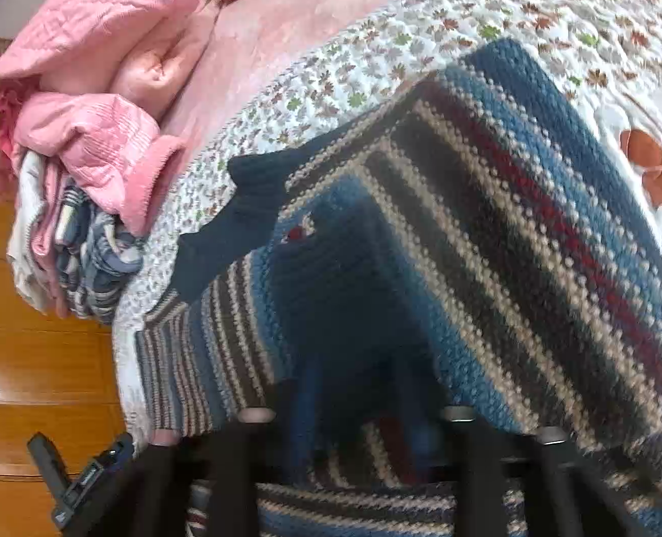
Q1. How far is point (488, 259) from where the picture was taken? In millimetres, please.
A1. around 104 mm

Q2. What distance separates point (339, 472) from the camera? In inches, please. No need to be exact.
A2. around 5 in

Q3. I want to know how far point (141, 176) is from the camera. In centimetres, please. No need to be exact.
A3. around 35 cm

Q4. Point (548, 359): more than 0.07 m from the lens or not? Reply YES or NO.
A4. YES

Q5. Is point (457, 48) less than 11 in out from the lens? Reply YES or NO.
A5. YES

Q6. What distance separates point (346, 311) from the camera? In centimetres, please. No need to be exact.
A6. around 15 cm

